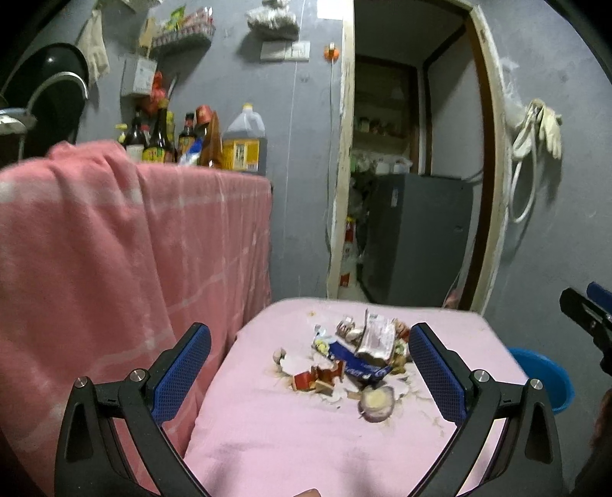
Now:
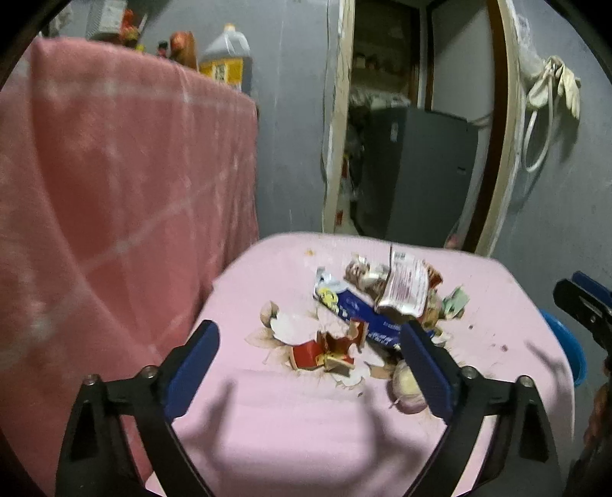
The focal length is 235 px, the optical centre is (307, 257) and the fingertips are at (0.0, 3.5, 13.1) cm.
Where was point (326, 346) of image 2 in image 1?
[316, 375]
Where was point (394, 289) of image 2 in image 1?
[369, 340]
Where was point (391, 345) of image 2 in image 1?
[361, 377]
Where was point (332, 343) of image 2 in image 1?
[320, 374]
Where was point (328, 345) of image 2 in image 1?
[318, 375]
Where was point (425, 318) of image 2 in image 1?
[392, 360]
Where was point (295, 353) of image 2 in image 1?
[296, 380]
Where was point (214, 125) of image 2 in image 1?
[240, 213]
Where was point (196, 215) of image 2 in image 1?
[228, 283]
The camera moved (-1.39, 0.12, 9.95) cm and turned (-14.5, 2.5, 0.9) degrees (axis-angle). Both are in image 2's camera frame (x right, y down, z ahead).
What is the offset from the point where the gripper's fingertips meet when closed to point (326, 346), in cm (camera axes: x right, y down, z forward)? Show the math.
Same point in image 1: (316, 375)
Lens distortion: too large to triangulate
Depth by eye ≈ 17.1 cm
Right of the camera ≈ 1.4 cm
Down from the camera ≈ 6.8 cm
From the fingertips = (right, down, depth) - fingertips = (1.4, 6.8, 17.1) - (0.0, 3.5, 13.1) = (1.4, 3.3, 4.0) cm
Between the fingers? no
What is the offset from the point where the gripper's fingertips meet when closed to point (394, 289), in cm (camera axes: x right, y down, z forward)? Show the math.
Same point in image 1: (369, 340)
Lens distortion: small
Corrected for the turn = (369, 340) rotated by (14.5, -2.5, -0.9) degrees = (356, 276)
Parallax in x = 356 - 394 = -38 px
Pixels from centre = 356 - 307 = 49 px
Depth = (focal length × move right - pixels from centre × move ahead) / parallax = (235 × (-1.39) - 49 × 9.95) / (-38) = (-326.65 - 487.55) / (-38) = -814.2 / (-38) = 21.4 cm
Right of the camera ≈ 8.4 cm
Down from the camera ≈ 3.1 cm
From the fingertips = (right, down, depth) - fingertips = (8.4, 3.1, 21.4) - (0.0, 3.5, 13.1) = (8.4, -0.4, 8.3) cm
Between the fingers? no
